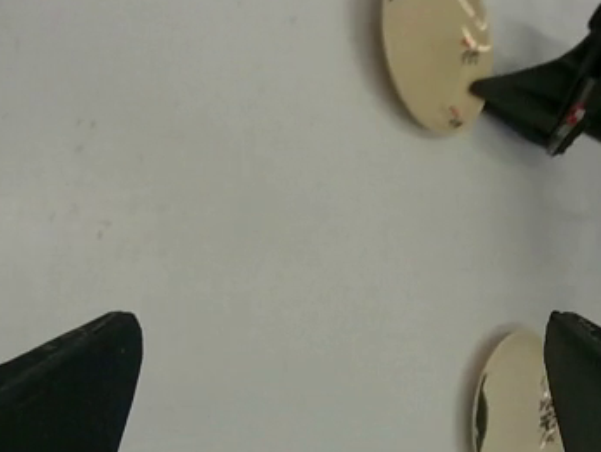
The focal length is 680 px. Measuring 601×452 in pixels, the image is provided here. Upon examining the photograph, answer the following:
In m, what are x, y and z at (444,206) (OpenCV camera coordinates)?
(0.118, -0.015, 0.547)

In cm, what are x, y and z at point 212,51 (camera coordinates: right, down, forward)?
(-5.2, -10.5, 41.8)

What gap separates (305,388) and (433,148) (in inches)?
8.90

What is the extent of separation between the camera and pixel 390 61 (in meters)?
0.50

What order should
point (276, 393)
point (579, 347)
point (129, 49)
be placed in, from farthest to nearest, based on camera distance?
point (276, 393), point (129, 49), point (579, 347)

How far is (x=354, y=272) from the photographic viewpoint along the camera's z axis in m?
0.48

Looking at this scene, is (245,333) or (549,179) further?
(549,179)

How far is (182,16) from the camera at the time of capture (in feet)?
1.34

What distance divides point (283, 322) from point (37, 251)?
156mm

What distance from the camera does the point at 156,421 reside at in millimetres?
373

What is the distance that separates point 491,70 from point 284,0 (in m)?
0.23

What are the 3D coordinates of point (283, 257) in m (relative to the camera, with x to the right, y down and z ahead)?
(-0.010, 0.020, 0.438)

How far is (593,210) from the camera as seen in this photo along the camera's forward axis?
714mm

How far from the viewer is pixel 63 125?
357 millimetres

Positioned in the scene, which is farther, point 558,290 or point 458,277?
point 558,290

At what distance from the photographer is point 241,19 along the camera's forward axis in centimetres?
43.4

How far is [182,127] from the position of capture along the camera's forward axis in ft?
1.31

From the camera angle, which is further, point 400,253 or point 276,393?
point 400,253

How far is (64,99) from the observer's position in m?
0.36

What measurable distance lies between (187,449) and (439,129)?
1.006ft

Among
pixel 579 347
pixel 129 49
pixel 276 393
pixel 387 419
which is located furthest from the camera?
pixel 387 419

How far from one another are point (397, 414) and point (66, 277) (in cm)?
26.2

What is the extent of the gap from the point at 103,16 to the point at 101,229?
0.11 m
